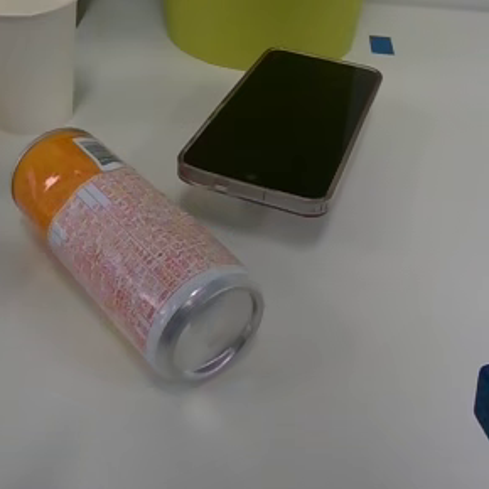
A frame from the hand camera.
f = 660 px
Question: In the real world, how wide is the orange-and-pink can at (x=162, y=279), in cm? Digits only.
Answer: 5.2

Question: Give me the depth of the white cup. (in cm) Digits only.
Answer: 36.7

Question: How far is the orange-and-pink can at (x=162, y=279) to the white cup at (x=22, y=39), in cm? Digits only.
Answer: 19.1

